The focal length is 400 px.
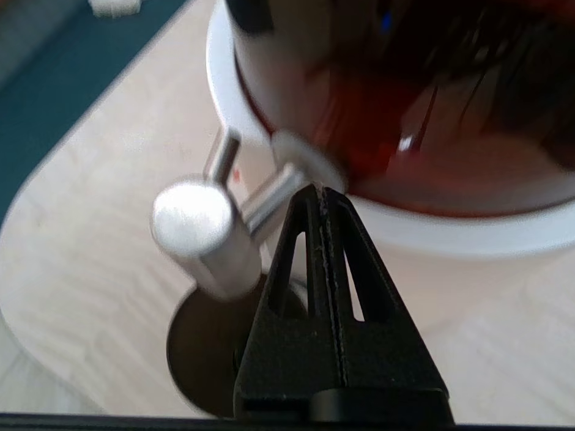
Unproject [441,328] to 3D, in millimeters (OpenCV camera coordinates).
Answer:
(133, 98, 338)

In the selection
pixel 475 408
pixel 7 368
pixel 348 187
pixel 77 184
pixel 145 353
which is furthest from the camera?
pixel 7 368

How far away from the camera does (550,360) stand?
322 mm

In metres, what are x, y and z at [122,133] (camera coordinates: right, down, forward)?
(-0.193, -0.096, 0.453)

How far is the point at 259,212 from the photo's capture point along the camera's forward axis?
133mm

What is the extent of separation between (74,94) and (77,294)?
2.097 feet

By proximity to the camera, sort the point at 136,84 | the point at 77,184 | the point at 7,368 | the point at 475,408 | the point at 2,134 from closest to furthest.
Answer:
1. the point at 475,408
2. the point at 77,184
3. the point at 136,84
4. the point at 2,134
5. the point at 7,368

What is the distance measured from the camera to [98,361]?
35.3 cm

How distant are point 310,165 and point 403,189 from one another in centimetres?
3.4

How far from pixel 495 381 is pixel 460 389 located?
0.029 metres

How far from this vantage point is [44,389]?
3.403 feet

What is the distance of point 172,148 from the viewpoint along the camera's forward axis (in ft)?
1.441

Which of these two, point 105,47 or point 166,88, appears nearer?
point 166,88

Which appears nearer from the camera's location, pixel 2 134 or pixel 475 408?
pixel 475 408

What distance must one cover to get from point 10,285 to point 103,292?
0.102 meters

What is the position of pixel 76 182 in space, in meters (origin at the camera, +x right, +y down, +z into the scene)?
(-0.236, -0.037, 0.431)

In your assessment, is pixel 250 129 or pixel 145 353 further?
pixel 145 353

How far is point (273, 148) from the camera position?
0.479ft

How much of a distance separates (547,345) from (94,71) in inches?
37.69

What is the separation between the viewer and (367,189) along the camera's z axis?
0.142 meters

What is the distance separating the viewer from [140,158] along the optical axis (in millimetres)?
438

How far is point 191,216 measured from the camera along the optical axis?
11.1cm

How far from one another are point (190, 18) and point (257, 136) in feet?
1.492
